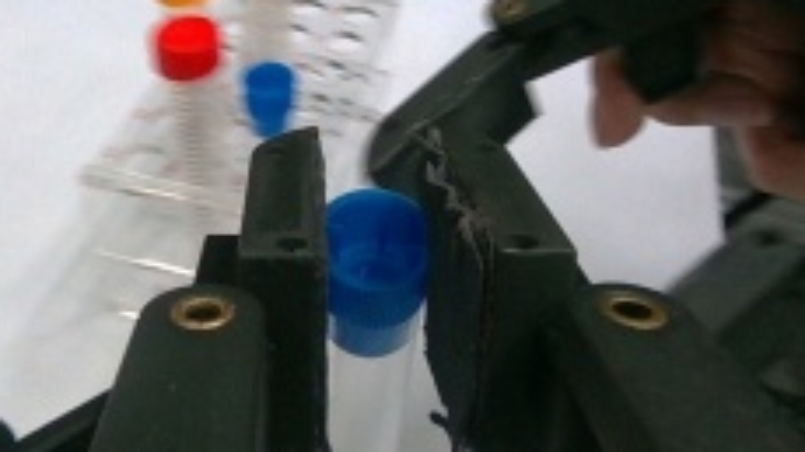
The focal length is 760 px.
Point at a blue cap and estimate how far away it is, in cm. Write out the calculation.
Location: (376, 218)
Edges: (376, 190), (376, 355)
Apparent span = 355 − 190 = 165 px
Real span ≈ 2.0 cm
Depth = focal length × real span ÷ apparent span = 760 × 2.0 ÷ 165 = 9.2 cm
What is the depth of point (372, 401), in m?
0.108
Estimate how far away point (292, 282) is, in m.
0.076
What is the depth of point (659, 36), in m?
0.164
